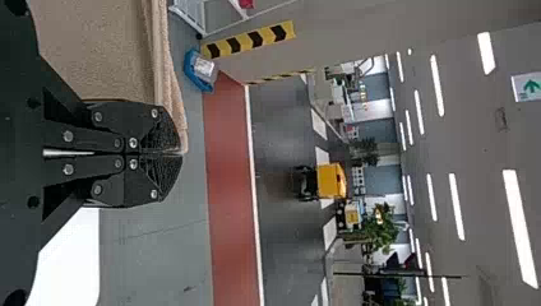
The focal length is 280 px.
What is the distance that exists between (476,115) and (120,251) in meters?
4.52

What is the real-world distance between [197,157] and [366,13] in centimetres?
157.2

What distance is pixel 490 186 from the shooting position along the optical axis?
12.019ft

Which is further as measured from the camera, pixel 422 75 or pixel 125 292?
pixel 422 75

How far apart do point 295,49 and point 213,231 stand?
1607 millimetres

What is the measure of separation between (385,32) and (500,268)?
11.753ft

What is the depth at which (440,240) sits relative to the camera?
22.705 ft

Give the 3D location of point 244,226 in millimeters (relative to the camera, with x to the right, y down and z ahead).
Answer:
(-291, 715, 2656)

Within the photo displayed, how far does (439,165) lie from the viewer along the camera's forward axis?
625.8 cm

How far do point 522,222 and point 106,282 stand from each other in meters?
3.81

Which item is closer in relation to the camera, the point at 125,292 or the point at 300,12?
the point at 125,292

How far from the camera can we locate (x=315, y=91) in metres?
6.80

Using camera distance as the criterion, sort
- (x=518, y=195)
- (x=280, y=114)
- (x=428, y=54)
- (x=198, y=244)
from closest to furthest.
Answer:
(x=198, y=244) → (x=518, y=195) → (x=280, y=114) → (x=428, y=54)

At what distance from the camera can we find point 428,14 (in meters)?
1.95

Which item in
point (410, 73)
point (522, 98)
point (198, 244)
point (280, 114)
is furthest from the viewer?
point (410, 73)

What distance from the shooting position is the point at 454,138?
16.289 feet

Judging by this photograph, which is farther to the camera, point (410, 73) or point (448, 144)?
point (410, 73)

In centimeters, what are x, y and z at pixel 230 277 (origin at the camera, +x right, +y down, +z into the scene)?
(-36.8, 104.3, 229.0)

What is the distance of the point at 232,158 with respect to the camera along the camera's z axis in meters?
2.59

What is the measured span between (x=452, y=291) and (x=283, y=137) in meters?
5.58

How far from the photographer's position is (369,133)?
1385.7 cm

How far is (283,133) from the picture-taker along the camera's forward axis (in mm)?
4286

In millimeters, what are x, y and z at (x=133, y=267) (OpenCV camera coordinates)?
(-728, 594, 1415)
